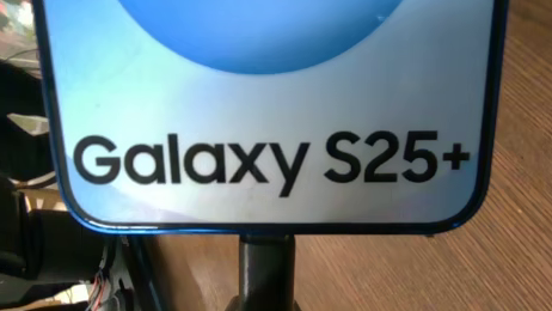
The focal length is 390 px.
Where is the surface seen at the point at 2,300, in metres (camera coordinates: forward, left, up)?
(0.285, 0.208, -0.110)

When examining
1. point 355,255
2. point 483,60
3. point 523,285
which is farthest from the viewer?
point 355,255

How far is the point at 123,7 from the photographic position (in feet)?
0.204

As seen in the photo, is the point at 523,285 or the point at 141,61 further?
the point at 523,285

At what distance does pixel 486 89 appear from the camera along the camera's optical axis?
6.2cm

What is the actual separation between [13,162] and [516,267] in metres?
1.447

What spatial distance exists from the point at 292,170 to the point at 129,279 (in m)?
0.301

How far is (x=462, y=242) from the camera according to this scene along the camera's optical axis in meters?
0.196

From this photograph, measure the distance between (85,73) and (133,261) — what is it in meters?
0.302

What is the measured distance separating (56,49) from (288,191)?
1.78 inches

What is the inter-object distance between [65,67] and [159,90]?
0.016 m

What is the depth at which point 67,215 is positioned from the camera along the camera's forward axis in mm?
320

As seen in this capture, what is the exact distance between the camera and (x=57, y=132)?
0.220ft

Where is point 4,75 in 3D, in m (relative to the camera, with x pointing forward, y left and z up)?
(1.253, 0.885, 0.258)

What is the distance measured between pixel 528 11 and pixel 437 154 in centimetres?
18.1

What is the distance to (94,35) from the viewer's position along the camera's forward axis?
63 mm

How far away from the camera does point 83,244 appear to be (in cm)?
32.0

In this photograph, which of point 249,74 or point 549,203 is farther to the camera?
point 549,203

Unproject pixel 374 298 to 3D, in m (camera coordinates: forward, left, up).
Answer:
(0.218, -0.056, -0.082)

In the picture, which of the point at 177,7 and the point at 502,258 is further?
the point at 502,258

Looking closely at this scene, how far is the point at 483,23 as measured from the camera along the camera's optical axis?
0.060 meters

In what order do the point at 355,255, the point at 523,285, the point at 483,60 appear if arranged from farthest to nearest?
the point at 355,255 → the point at 523,285 → the point at 483,60

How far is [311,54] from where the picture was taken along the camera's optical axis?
6.2 cm
